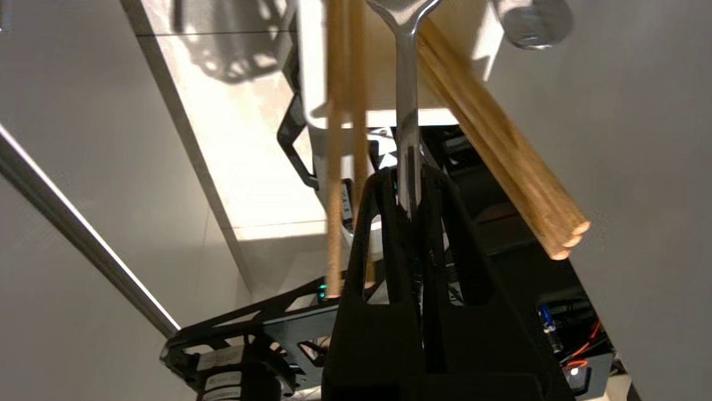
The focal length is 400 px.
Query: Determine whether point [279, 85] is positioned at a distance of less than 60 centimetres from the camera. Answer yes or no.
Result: No.
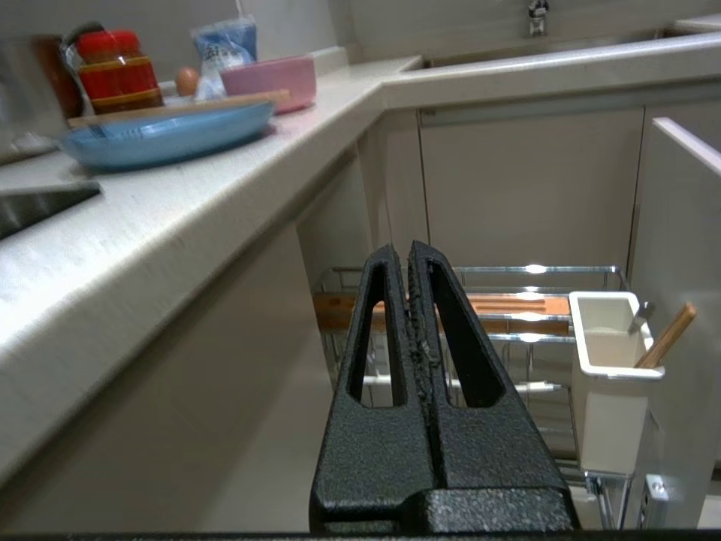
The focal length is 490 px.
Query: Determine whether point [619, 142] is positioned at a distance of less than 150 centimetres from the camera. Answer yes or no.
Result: Yes.
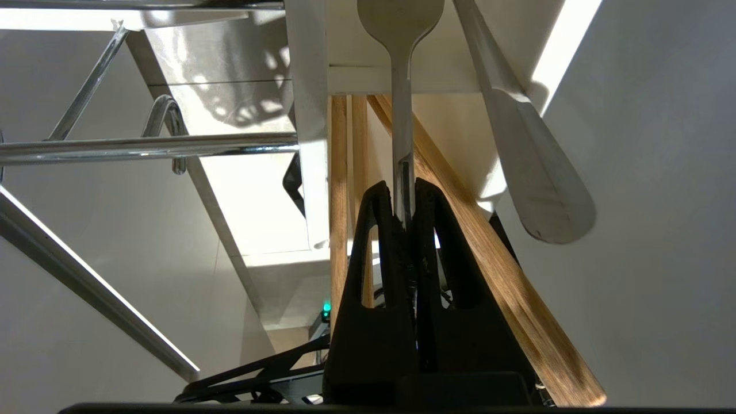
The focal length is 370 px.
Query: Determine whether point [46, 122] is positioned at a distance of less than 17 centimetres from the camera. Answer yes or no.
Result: No.
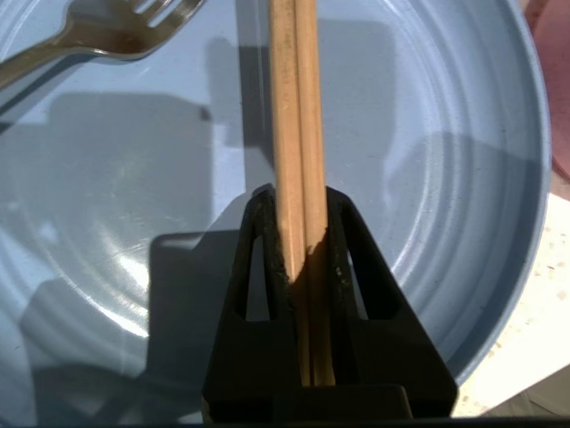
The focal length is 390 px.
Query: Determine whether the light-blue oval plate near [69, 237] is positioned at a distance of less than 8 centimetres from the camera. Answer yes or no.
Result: No.
